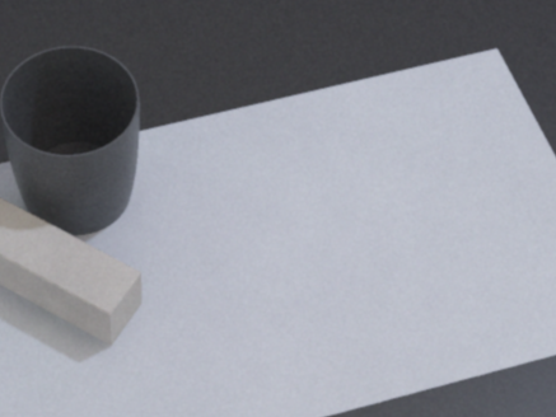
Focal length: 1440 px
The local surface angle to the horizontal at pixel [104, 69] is 90 degrees.
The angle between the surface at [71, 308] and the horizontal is 90 degrees.
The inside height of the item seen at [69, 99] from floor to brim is 0.079 m.
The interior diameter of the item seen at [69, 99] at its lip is 0.070 m.
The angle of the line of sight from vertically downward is 34 degrees.
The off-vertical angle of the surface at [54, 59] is 0 degrees.
